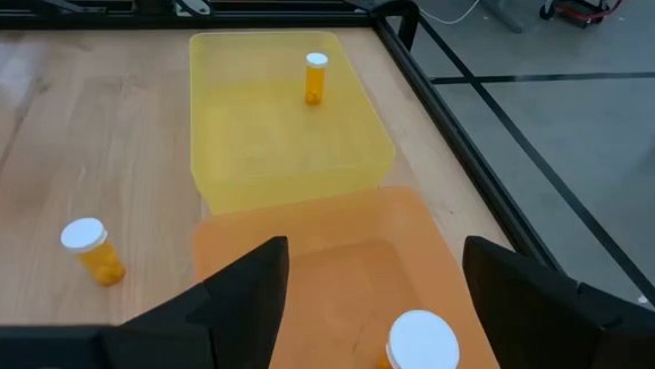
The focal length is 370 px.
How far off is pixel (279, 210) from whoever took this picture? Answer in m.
0.289 metres

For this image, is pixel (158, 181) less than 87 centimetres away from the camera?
yes

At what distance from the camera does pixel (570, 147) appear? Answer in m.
1.851 metres

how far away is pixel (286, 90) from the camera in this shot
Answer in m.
0.510 metres

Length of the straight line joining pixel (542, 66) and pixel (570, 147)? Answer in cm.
82.3 centimetres

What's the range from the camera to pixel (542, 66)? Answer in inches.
94.3 inches

